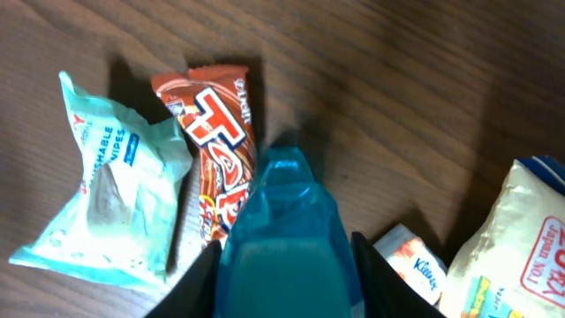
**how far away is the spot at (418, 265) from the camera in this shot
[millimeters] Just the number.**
172

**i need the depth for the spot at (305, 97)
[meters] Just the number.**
0.186

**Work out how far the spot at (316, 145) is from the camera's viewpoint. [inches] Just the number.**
7.5

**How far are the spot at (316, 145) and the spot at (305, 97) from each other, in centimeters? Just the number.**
3.2

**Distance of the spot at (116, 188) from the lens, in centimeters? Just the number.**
15.6

